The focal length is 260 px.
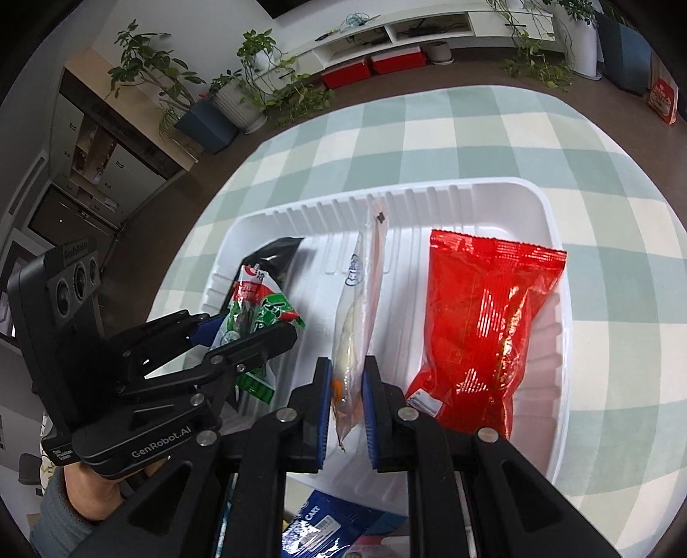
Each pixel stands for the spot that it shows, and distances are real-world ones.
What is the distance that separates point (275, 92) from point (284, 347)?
2.032 metres

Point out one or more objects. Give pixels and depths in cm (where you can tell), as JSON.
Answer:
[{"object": "red packet", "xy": [481, 326], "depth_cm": 10.4}, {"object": "thin clear packet", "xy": [357, 326]}]

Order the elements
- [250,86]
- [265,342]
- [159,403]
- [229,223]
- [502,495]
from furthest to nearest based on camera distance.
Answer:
1. [250,86]
2. [229,223]
3. [265,342]
4. [159,403]
5. [502,495]

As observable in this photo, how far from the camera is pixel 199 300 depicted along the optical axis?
0.919ft

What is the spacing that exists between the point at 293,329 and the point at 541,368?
141 millimetres

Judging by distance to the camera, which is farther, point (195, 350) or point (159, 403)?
point (195, 350)

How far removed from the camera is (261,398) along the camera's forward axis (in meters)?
0.149

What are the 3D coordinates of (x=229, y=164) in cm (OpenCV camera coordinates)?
(-88.3, -102.8, 169.6)

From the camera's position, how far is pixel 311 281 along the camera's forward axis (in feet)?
0.682

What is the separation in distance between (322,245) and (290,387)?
117mm

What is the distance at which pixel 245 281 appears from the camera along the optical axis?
15.9cm

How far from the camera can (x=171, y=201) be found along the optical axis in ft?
7.020

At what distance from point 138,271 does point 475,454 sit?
2.758 meters

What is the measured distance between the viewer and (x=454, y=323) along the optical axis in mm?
115

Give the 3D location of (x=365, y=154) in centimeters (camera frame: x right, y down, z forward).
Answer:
(2.1, -14.9, 24.5)

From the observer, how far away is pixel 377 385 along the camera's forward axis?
0.307ft

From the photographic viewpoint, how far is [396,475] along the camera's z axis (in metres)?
0.114

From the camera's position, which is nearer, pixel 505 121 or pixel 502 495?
pixel 502 495
